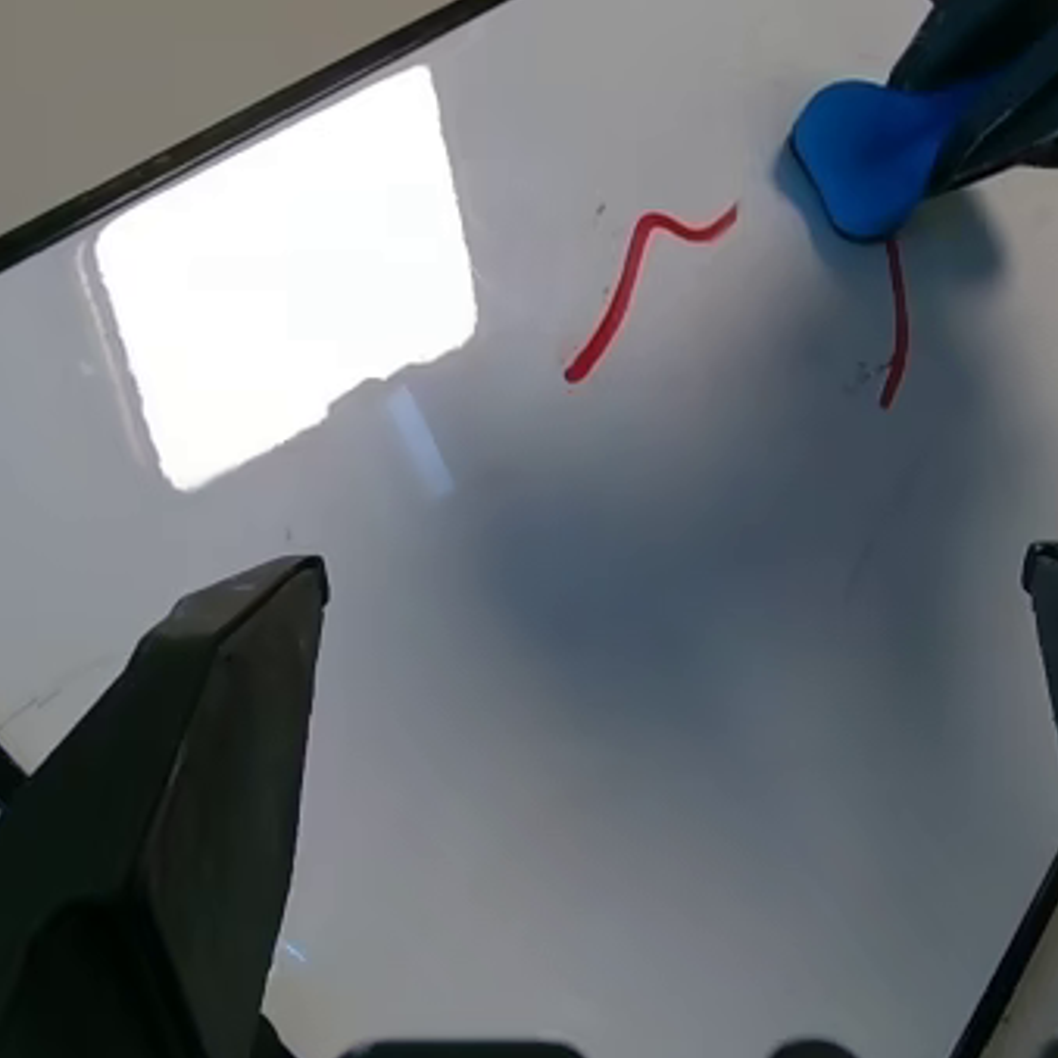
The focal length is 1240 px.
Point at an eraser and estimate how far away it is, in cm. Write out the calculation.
Pixel: (872, 151)
Edge pixels: (819, 92), (935, 165)
Apparent size = sqrt((935 - 819)**2 + (165 - 92)**2) = 137 px
Real size ~ 3.1 cm
Depth = focal length * real size / apparent size = 1240 * 3.1 / 137 = 28.1 cm
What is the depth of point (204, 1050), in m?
0.084
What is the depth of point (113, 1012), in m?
0.078
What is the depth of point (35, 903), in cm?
7.2
